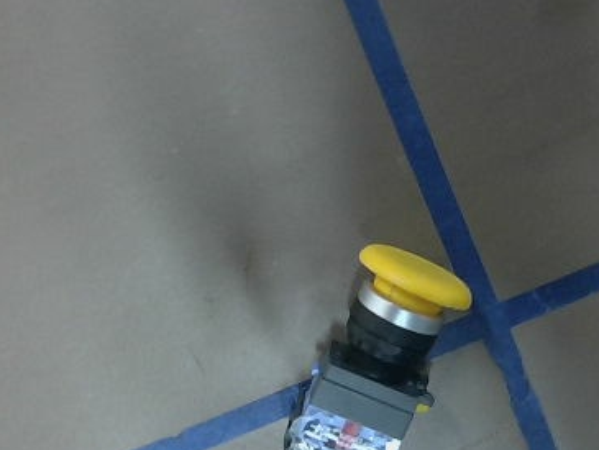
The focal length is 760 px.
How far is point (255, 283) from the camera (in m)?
0.262
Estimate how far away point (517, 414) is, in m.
0.272
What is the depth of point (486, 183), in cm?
25.6
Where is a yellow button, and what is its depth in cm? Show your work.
Location: (411, 281)
Opposite edges: (360, 256), (464, 308)
Size in the image = √((464 - 360)² + (308 - 256)²) = 116 px
Physical size ≈ 3.6 cm
Depth = focal length × physical size / size in the image = 760 × 3.6 / 116 = 23.6 cm
